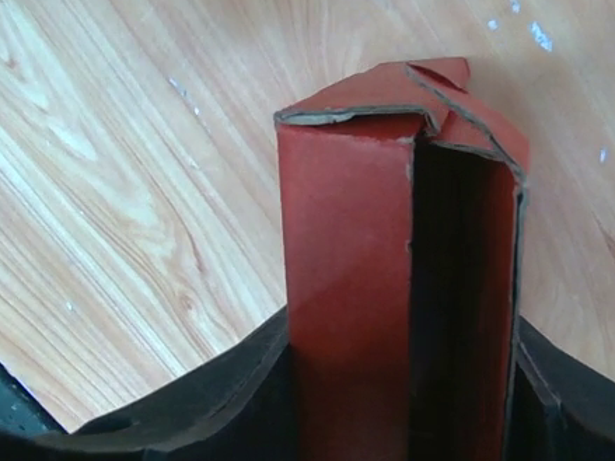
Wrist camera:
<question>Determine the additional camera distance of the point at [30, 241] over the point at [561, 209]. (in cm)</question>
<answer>It's 4.0 centimetres deeper.</answer>
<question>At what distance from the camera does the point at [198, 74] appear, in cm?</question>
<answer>It's 18.0 centimetres away.</answer>
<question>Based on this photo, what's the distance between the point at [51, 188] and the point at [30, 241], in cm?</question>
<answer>My estimate is 2.1 centimetres.</answer>
